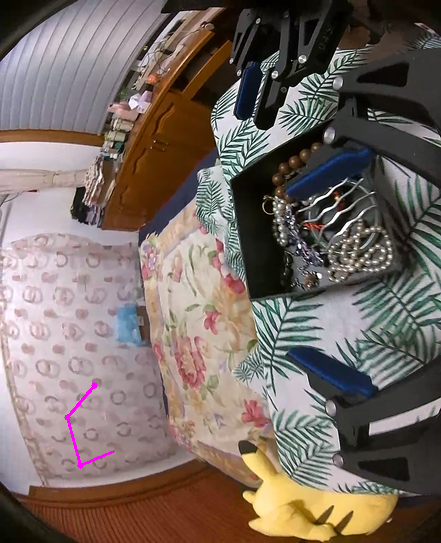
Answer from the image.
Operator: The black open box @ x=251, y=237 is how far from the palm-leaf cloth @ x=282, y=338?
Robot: 11.7 cm
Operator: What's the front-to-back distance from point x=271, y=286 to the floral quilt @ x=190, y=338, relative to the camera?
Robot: 70.0 cm
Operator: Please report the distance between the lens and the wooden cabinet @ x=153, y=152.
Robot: 119.7 cm
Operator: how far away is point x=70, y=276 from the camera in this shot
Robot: 148.9 cm
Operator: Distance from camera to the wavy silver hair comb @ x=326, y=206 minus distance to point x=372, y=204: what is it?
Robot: 2.5 cm
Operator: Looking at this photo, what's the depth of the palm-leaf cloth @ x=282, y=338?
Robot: 22.1 cm
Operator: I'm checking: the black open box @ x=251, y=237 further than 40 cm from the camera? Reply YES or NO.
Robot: NO
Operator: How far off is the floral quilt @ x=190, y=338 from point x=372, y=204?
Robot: 89.3 cm
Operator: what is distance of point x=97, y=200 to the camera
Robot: 144.6 cm
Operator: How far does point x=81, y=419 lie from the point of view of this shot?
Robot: 107.6 cm
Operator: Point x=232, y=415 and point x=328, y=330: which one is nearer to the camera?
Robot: point x=328, y=330
